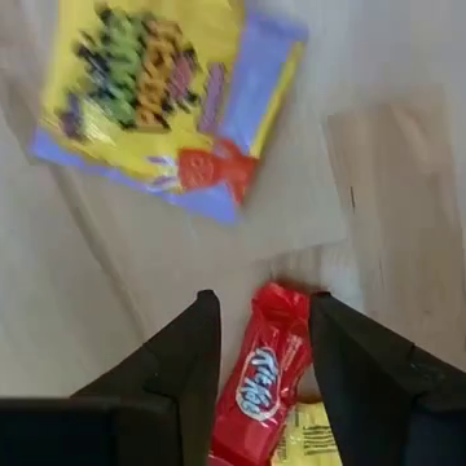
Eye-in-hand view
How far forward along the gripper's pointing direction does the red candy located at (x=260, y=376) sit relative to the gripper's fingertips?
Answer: About 5.5 centimeters along the axis.
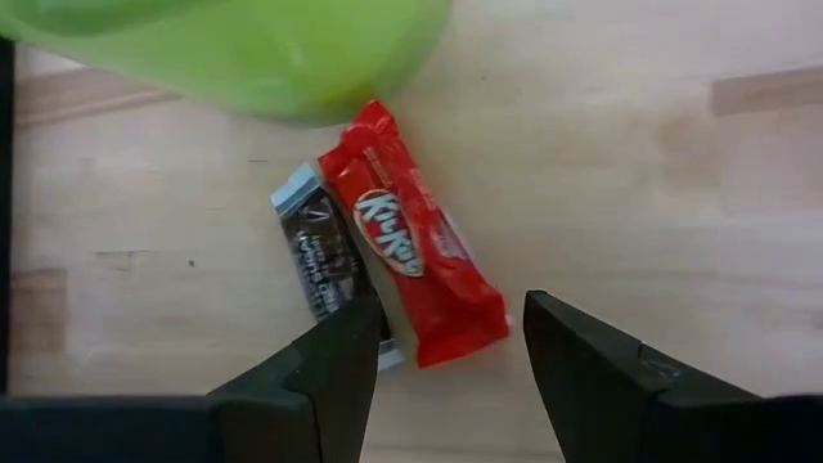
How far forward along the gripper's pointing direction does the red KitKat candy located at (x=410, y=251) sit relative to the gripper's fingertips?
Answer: About 3.2 centimeters along the axis.
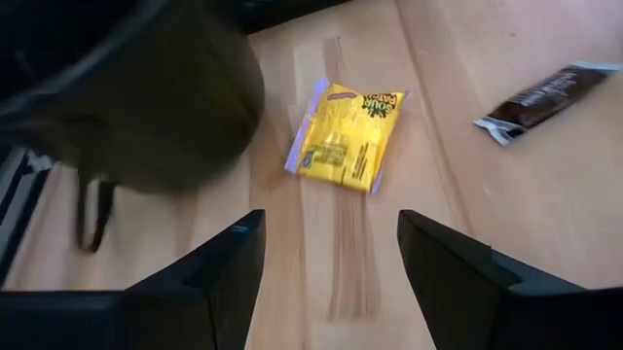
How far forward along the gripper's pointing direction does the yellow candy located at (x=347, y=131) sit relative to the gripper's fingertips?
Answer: About 12.1 centimeters along the axis.
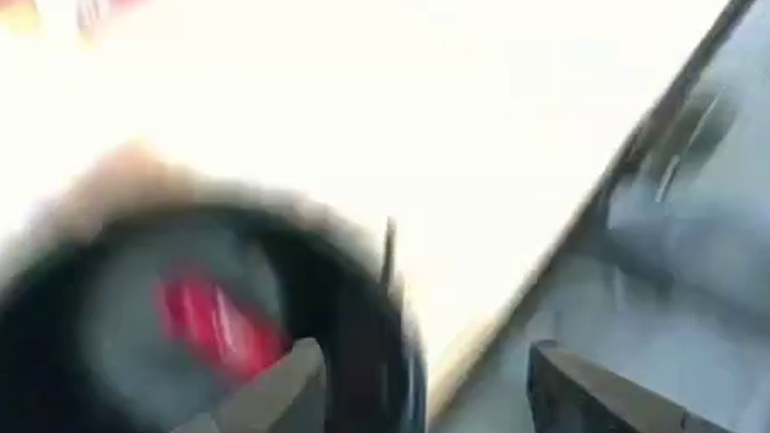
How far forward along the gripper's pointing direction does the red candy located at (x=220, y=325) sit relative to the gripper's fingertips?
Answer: About 14.3 centimeters along the axis.
